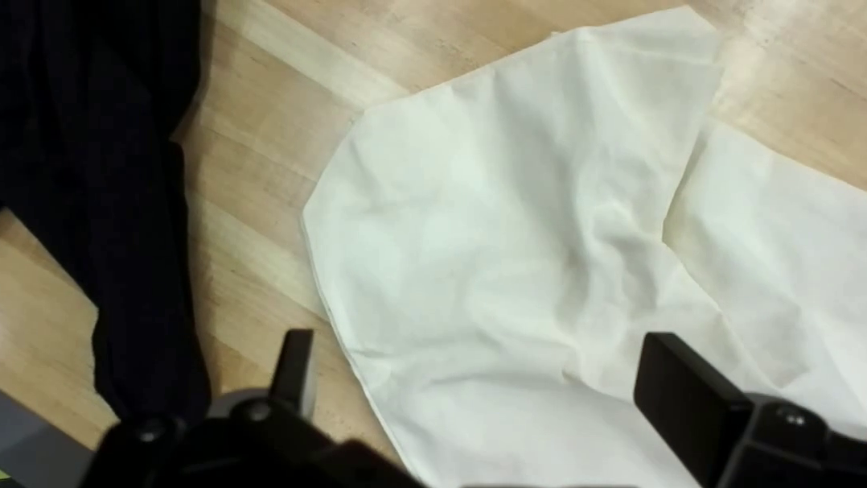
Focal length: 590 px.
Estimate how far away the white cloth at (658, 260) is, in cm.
35.4
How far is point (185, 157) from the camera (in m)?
0.400
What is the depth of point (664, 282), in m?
0.349
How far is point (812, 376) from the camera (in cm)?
32.2
